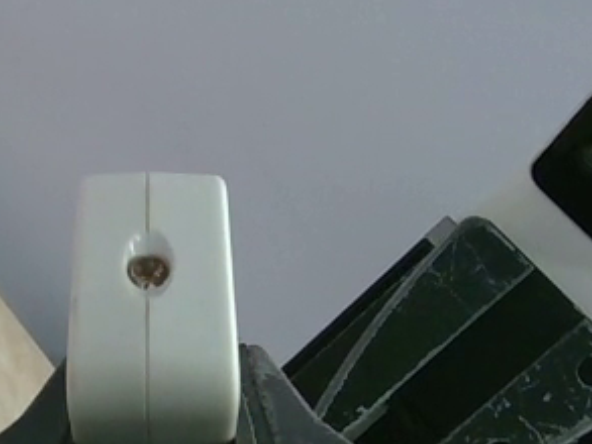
pixel (415, 331) distance from viewpoint (inches): 9.2
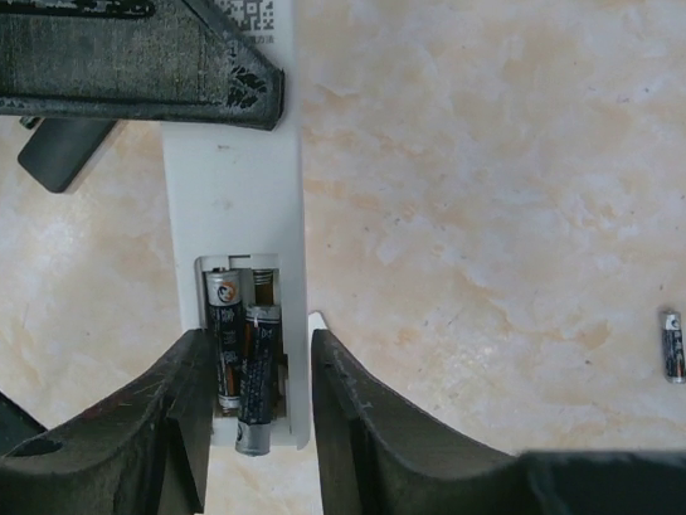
pixel (230, 19) distance from viewpoint (inches): 4.9
